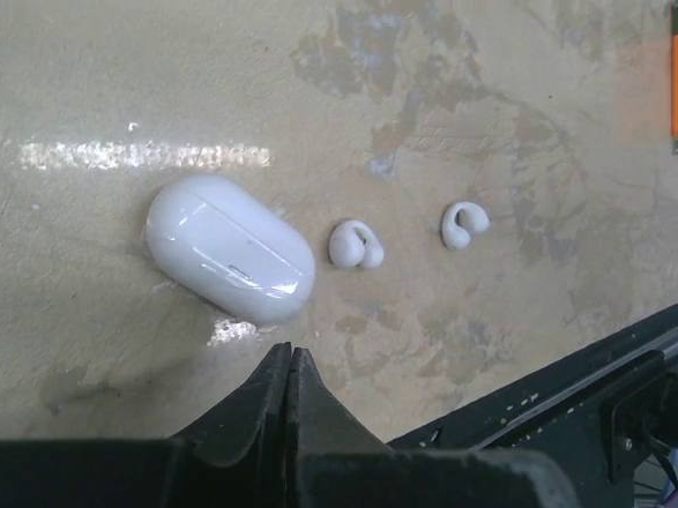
How much do the fingers need to go left or right to get in line with the charging case @ column 214, row 239? I'd say 2.5 centimetres left.
tcp to the charging case @ column 214, row 239 along the approach axis, how far 2.8 centimetres more.
